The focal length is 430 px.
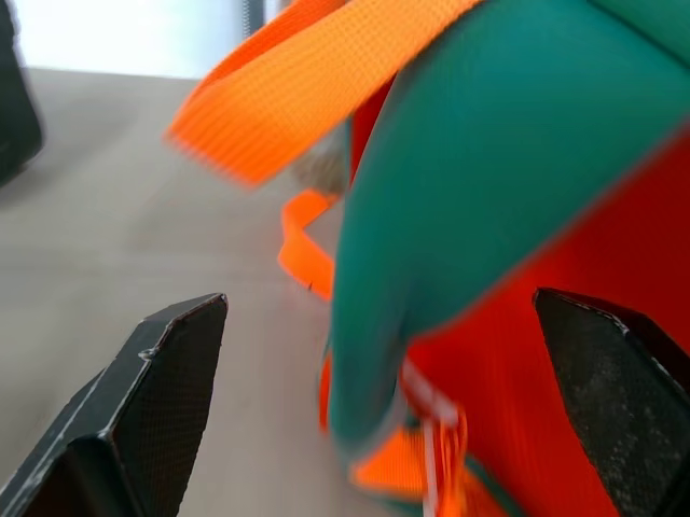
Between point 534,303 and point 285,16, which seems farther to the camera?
point 534,303

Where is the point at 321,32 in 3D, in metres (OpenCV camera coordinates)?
(-0.003, -0.033, 0.061)

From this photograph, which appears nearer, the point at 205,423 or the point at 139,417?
the point at 139,417

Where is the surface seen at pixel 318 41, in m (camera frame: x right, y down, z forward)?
(-0.003, -0.031, 0.061)

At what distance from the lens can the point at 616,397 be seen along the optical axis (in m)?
0.072

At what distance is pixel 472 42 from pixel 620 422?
67mm

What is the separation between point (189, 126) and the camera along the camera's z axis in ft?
0.216

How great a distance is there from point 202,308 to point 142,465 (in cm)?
3.2

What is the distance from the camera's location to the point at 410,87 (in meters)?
0.071

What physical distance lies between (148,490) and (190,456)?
0.015 meters

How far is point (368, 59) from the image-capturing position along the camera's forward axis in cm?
6.3

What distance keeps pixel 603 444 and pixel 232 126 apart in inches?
3.32

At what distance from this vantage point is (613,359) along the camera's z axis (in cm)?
7.3

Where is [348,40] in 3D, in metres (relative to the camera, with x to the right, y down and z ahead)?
(0.001, -0.032, 0.062)

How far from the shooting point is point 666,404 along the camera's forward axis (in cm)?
6.1

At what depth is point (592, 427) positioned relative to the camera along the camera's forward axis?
79 mm

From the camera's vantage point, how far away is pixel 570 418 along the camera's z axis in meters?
0.088

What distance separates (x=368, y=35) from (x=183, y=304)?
0.203 feet

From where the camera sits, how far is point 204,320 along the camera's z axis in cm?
8.8

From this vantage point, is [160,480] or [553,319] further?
[553,319]
